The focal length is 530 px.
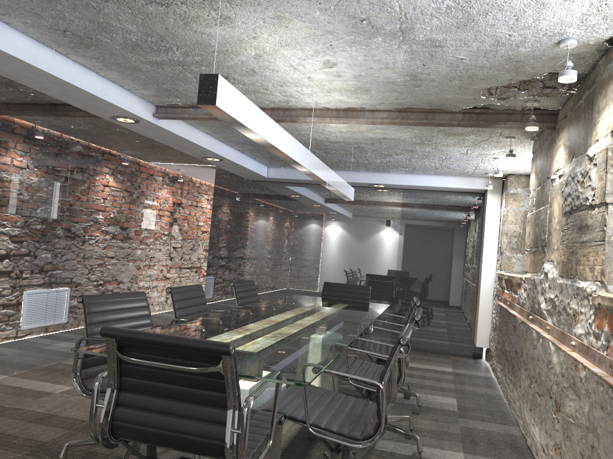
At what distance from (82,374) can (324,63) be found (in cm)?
198

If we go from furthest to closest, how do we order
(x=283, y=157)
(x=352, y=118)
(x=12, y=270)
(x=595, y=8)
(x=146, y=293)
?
1. (x=146, y=293)
2. (x=12, y=270)
3. (x=352, y=118)
4. (x=283, y=157)
5. (x=595, y=8)

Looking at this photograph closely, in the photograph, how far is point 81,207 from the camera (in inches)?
186

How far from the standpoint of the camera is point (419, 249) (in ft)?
21.8

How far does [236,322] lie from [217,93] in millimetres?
1465

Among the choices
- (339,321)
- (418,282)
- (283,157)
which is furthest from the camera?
(418,282)

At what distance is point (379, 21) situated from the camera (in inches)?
89.8

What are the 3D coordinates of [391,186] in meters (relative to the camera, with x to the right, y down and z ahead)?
(1.07, -0.54, 6.64)

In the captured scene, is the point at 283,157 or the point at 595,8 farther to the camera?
the point at 283,157

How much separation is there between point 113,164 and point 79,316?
1.47 m

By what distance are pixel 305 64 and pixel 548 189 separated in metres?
1.80

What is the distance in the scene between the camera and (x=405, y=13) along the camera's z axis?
2.19 meters

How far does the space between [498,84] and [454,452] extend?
2173 mm

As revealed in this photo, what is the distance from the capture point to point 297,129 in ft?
14.7

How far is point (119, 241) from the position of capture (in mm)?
5304

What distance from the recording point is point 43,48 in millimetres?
2930

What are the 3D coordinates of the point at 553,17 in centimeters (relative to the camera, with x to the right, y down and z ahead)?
(98, -84, 210)

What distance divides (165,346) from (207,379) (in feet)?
0.58

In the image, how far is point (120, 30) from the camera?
2.62 metres

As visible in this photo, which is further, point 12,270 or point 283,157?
point 12,270

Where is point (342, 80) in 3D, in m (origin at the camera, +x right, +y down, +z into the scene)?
(0.21, -0.87, 3.11)

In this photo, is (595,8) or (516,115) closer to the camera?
(595,8)

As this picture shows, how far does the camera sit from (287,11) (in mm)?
2254
